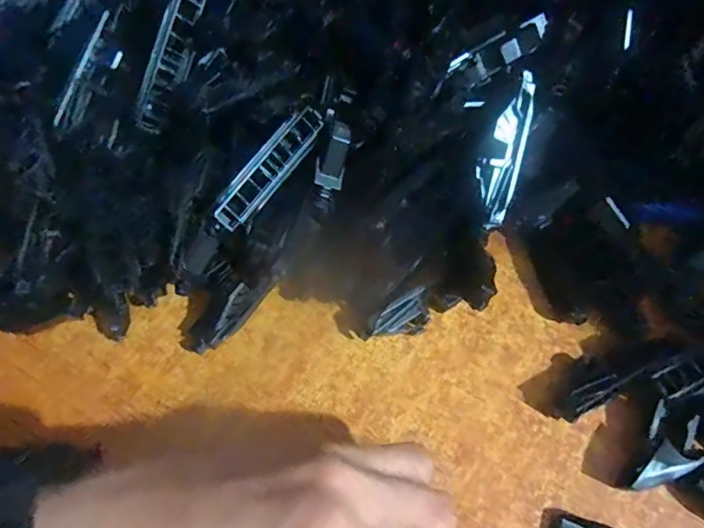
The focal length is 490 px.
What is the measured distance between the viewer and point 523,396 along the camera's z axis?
0.249 m

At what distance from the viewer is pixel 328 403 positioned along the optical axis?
0.788 feet

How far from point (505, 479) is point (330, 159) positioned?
0.578ft

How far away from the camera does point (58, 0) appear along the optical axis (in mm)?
297

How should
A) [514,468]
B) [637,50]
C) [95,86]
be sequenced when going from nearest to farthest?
[514,468], [95,86], [637,50]

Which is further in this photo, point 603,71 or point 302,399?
point 603,71

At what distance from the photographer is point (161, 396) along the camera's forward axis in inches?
9.31

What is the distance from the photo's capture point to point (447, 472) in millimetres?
228

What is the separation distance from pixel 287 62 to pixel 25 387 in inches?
8.15

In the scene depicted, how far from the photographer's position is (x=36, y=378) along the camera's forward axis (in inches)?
9.34

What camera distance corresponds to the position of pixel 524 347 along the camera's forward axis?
264 millimetres

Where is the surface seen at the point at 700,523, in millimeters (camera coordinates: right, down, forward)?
(158, 117, 223)

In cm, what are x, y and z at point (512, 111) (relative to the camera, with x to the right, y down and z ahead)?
(8.4, -8.0, 25.8)

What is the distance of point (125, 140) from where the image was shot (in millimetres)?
259

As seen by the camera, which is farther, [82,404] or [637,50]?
[637,50]

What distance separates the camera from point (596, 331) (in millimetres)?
268

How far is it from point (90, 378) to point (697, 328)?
30.8cm

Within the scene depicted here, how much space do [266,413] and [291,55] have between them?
185mm

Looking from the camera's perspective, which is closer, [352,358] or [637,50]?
[352,358]

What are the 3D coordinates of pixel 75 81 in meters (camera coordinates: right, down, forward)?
(-0.140, -0.092, 0.251)

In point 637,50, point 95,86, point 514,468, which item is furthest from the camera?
point 637,50

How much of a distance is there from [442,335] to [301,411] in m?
0.084

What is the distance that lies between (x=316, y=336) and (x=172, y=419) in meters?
0.079
